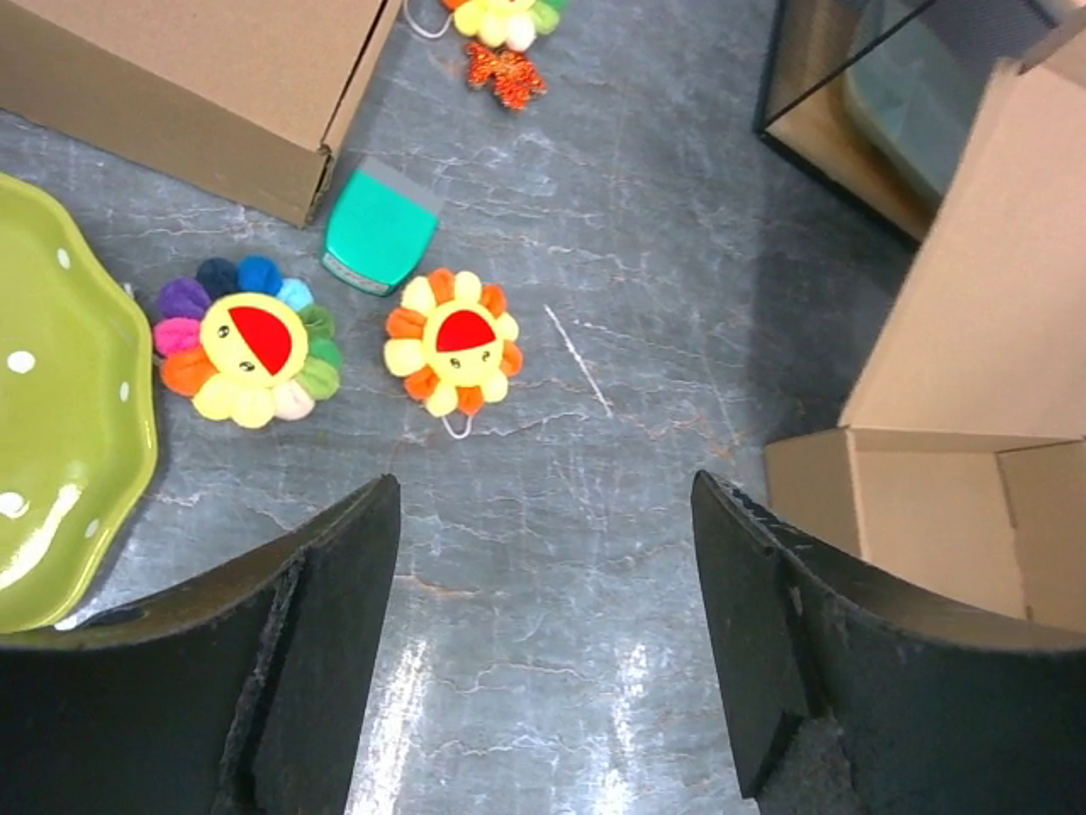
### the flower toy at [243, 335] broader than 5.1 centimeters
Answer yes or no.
Yes.

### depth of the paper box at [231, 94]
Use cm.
22.9 centimeters.

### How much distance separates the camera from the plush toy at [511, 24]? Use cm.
35.0 centimeters.

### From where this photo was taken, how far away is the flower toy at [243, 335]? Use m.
0.256 meters.

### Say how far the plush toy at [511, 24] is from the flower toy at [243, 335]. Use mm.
222 millimeters.

